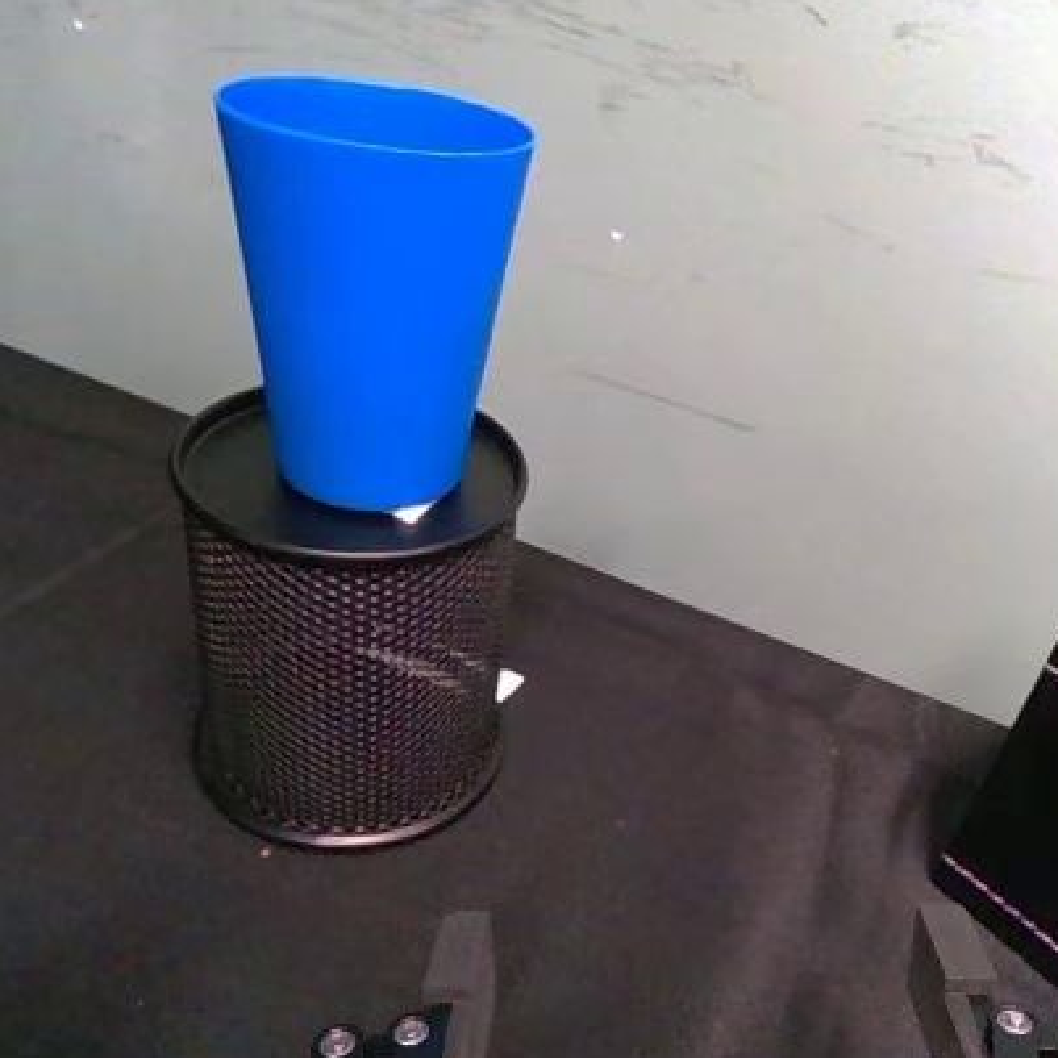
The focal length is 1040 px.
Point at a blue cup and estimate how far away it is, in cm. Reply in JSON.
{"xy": [375, 196], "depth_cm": 18.7}
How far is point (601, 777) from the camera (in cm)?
31.2
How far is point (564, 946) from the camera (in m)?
0.263
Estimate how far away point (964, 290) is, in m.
0.539
